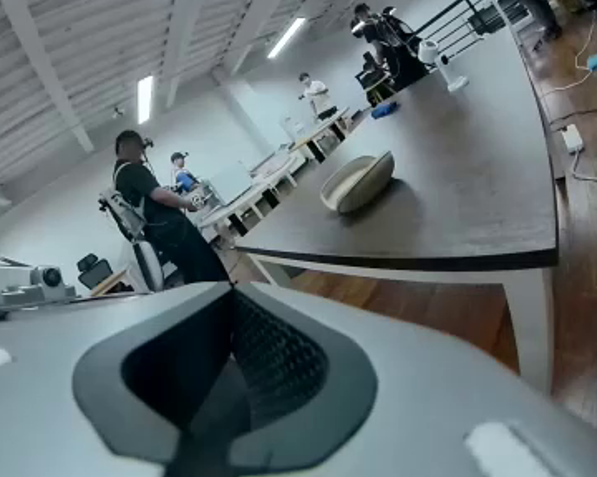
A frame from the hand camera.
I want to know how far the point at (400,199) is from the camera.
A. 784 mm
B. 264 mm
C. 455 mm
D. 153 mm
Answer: C
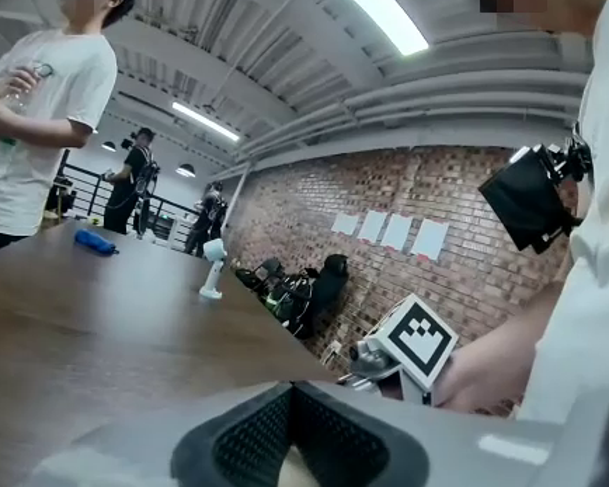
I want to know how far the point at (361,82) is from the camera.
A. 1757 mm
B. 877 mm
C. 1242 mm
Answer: A
